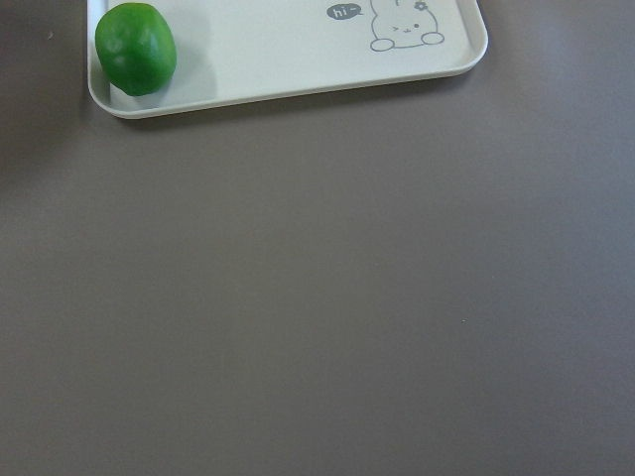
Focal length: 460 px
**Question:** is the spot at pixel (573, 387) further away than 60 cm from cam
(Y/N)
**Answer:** N.

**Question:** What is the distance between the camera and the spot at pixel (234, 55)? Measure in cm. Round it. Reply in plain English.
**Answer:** The spot at pixel (234, 55) appears at a camera distance of 36 cm.

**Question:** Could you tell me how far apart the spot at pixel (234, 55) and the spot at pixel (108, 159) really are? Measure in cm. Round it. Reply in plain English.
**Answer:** The spot at pixel (108, 159) lies at a distance from the spot at pixel (234, 55) of about 13 cm.

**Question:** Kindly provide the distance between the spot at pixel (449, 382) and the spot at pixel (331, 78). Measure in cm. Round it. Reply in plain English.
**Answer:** The distance of the spot at pixel (449, 382) from the spot at pixel (331, 78) is about 24 cm.

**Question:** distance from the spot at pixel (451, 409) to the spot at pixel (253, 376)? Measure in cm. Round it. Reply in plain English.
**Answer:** Going straight from the spot at pixel (451, 409) to the spot at pixel (253, 376) covers 13 cm.

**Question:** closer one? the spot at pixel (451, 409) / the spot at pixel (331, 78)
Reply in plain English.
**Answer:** Comparing the spot at pixel (451, 409) with the spot at pixel (331, 78), the nearer to the camera is the spot at pixel (451, 409).

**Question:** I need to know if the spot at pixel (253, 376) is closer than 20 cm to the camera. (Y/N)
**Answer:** N.

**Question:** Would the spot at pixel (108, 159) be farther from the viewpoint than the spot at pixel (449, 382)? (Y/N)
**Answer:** Y.

